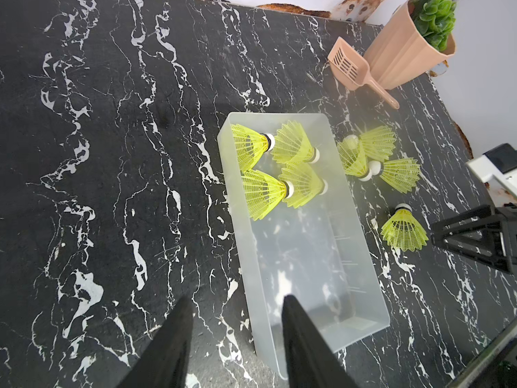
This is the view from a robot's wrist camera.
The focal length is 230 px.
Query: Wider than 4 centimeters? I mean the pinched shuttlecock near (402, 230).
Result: yes
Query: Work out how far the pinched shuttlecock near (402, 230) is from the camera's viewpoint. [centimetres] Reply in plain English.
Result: About 40.9 centimeters.
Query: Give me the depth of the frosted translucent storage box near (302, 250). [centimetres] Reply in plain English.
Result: It's about 34.1 centimeters away.
